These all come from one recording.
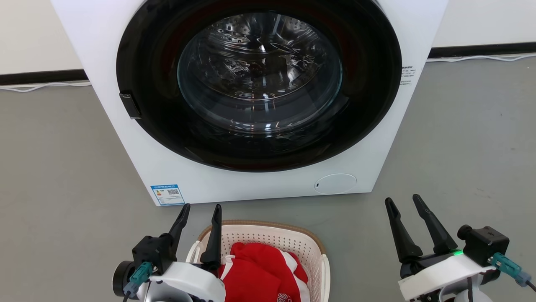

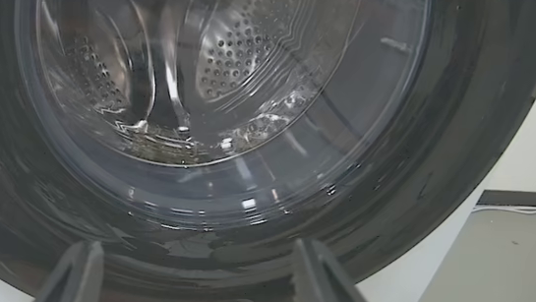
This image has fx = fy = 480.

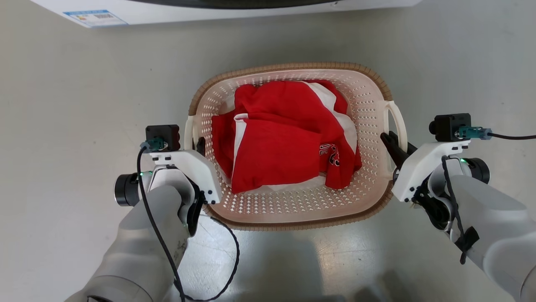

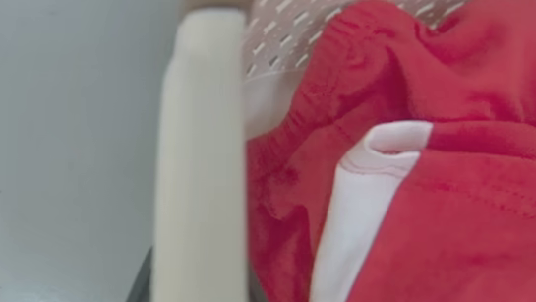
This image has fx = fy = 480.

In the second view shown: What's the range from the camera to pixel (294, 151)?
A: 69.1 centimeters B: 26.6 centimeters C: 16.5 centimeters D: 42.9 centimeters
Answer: D
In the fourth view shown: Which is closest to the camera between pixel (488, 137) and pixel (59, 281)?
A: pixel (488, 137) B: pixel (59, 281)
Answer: A
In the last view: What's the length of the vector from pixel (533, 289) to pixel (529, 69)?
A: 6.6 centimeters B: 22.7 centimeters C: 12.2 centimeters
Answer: A
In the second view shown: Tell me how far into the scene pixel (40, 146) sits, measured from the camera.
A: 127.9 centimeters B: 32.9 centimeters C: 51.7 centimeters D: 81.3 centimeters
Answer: B
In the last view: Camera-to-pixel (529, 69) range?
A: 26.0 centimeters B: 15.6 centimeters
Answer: B
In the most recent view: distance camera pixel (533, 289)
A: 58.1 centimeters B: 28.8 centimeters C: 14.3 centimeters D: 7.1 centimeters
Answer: C
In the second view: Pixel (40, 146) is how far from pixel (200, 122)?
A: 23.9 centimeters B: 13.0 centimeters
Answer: B
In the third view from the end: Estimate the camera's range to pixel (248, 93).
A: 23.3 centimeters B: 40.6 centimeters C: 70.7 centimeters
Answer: B
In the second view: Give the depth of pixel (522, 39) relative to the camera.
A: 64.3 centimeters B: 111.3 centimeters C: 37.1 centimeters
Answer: C
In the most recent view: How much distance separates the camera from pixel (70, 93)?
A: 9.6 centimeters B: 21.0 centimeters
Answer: B
